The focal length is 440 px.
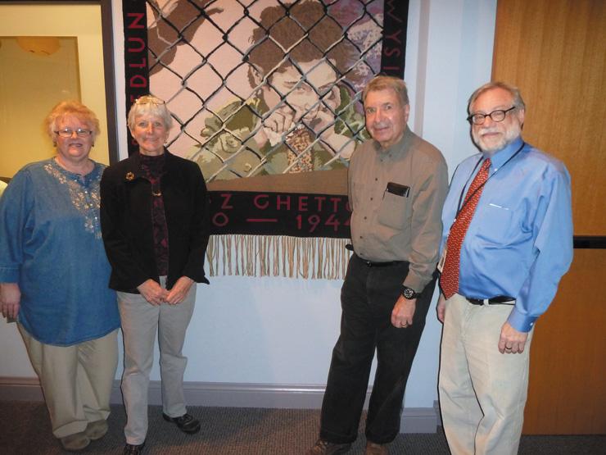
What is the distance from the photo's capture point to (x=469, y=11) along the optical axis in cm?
190

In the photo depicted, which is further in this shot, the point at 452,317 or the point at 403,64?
the point at 403,64

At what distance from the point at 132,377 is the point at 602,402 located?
219 centimetres

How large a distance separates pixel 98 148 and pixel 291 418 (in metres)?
1.66

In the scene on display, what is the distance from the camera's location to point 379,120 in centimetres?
166

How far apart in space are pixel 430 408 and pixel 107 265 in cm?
165

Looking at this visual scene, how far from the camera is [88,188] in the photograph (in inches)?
71.9

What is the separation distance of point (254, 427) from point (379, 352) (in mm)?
788

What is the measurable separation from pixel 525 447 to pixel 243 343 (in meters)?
1.43

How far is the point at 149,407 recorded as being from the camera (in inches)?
90.6

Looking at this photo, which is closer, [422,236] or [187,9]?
[422,236]

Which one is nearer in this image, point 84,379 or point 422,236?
point 422,236

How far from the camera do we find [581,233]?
1.99 meters

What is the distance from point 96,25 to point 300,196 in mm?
1253

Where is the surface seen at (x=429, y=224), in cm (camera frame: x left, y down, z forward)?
(-46, -1, 162)

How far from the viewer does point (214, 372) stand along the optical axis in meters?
2.32

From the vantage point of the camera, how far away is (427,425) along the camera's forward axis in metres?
2.16

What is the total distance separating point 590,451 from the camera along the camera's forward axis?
6.73 ft

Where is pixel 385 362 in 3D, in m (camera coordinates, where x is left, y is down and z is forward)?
(-0.34, 0.56, 1.83)

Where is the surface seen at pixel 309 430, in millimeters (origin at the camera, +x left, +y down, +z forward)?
(-30, 988, 2152)

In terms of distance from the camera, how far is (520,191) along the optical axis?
1.40 m
